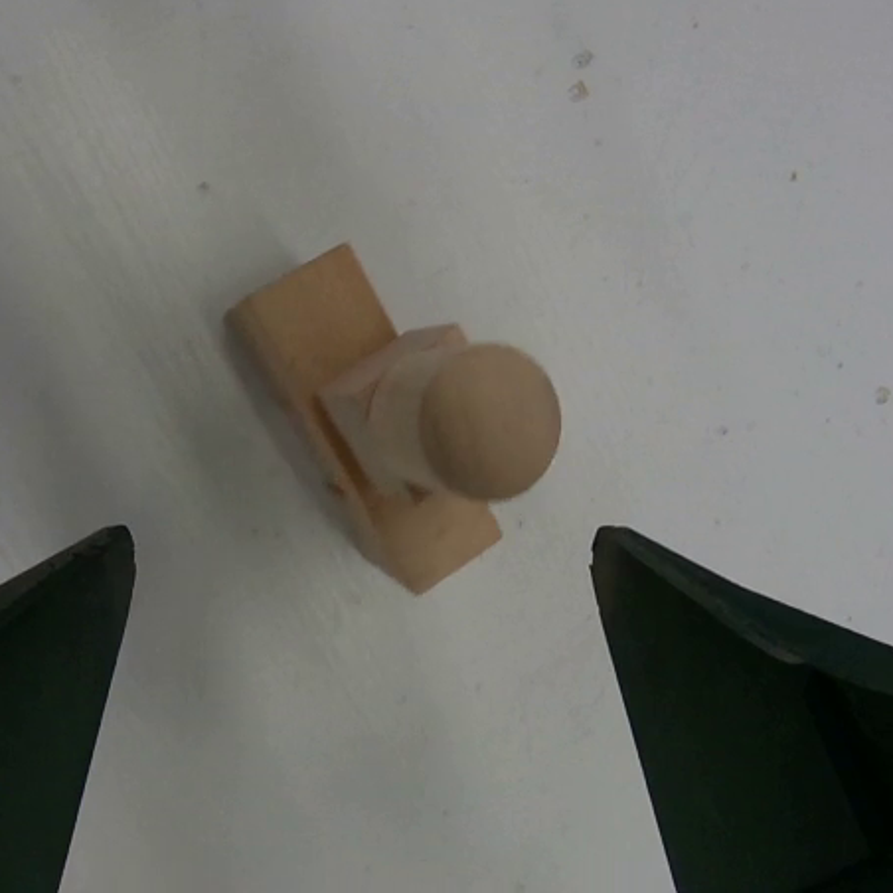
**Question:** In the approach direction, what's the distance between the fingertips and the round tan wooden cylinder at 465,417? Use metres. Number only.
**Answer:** 0.005

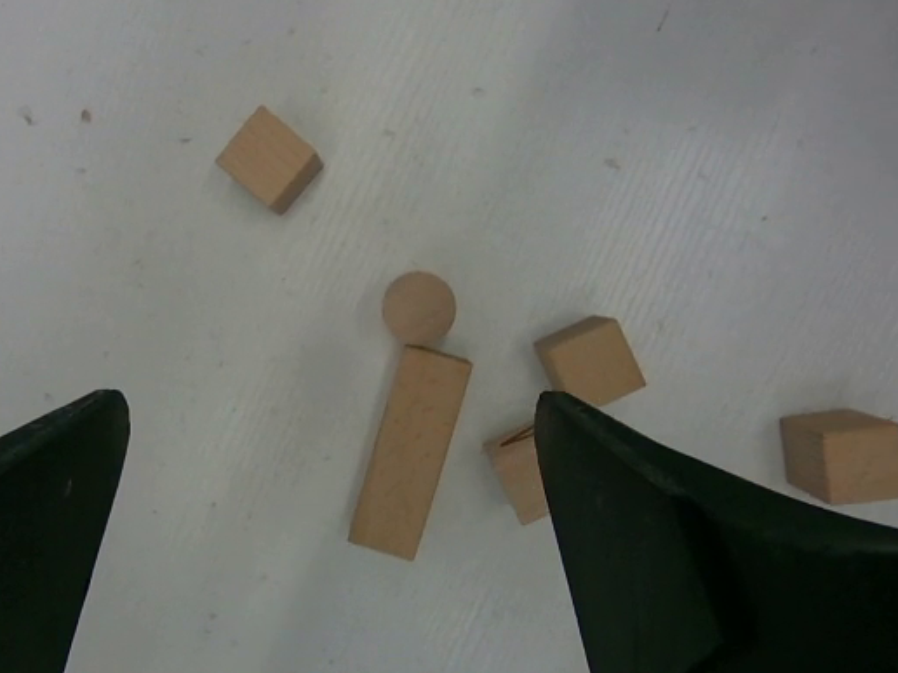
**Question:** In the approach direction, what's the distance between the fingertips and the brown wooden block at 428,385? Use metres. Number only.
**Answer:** 0.096

